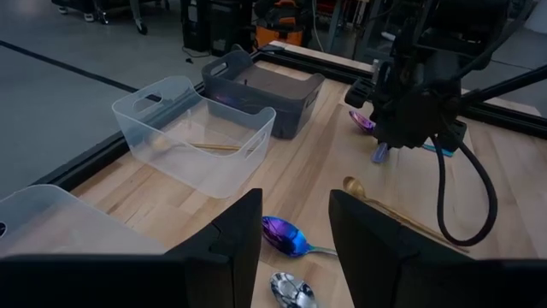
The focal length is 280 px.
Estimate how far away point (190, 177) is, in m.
0.371
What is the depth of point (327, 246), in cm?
33.0
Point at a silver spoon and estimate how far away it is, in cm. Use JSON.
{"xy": [293, 293], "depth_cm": 26.6}
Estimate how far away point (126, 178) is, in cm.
37.4
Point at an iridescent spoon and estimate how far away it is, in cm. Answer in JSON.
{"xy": [284, 235], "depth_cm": 30.6}
